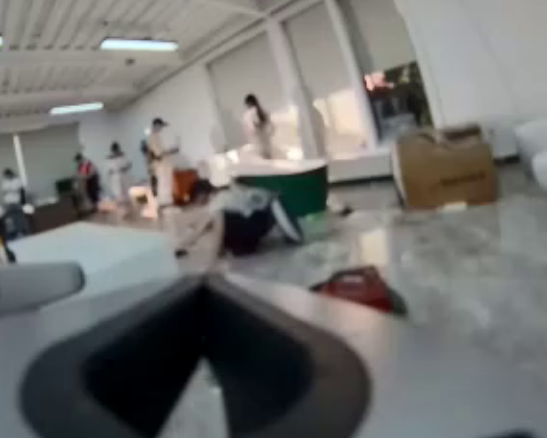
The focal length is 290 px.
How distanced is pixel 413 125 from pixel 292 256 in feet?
7.940

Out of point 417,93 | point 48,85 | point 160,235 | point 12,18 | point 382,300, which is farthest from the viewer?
point 48,85

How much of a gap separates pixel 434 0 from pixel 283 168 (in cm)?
262.2

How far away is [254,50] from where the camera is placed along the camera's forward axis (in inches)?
162.49

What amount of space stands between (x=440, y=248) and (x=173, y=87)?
16.759 ft

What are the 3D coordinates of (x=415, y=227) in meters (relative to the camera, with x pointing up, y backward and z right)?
(-0.099, -2.264, 1.087)

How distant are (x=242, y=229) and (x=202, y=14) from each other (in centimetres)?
317.8

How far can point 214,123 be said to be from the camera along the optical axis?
16.122 feet

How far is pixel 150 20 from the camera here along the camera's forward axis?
301.2 centimetres

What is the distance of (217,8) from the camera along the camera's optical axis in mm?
3298

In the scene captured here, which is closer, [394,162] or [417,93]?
[394,162]

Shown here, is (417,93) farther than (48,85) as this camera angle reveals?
No

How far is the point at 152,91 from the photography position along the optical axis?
17.014 feet

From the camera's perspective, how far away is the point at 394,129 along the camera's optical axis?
3.634m

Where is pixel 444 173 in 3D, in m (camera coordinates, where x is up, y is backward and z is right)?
(0.306, -2.347, 1.428)

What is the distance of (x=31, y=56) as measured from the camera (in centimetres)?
255.6

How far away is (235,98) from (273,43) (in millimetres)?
1209

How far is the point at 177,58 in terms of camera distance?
14.729 feet

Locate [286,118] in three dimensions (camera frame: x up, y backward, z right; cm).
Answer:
(150.4, -426.7, 24.4)

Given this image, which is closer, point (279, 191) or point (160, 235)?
point (160, 235)

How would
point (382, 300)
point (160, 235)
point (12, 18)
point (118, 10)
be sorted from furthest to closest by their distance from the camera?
1. point (118, 10)
2. point (12, 18)
3. point (160, 235)
4. point (382, 300)

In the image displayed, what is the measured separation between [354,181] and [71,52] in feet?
14.729

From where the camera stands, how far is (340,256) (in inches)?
84.59
